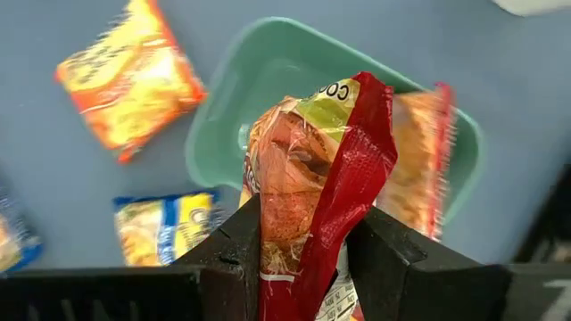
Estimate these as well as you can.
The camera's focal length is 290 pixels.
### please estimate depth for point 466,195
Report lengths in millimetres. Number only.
272

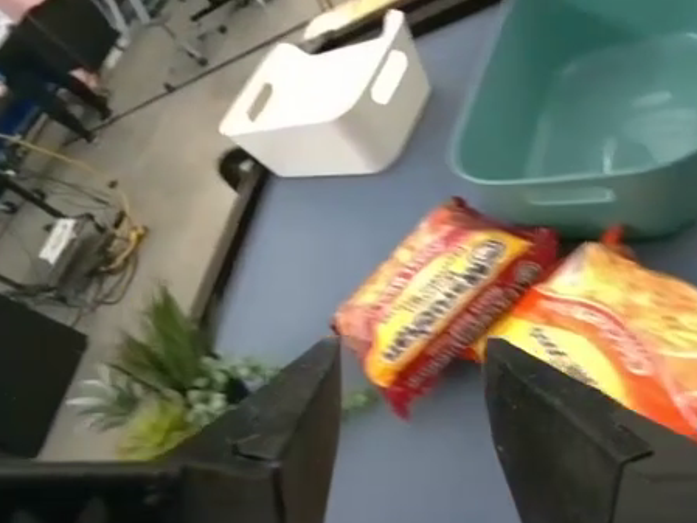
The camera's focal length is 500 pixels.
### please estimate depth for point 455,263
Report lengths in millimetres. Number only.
305

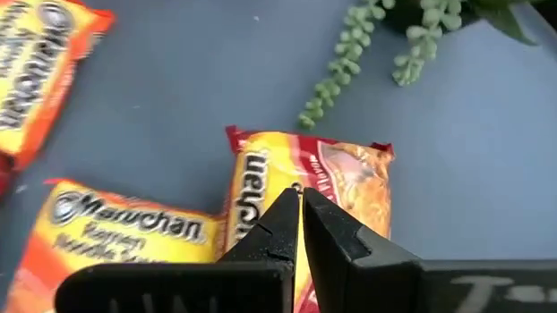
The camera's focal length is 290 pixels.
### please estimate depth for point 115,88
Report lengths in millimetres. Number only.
225

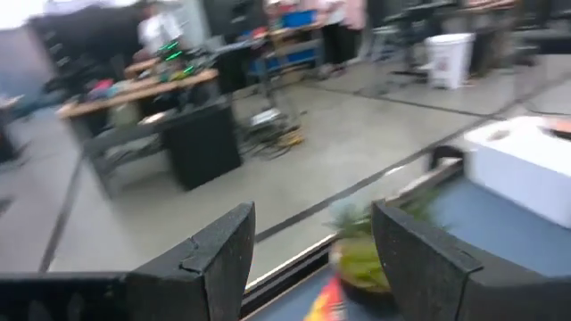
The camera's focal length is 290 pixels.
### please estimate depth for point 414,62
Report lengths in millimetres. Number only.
4306

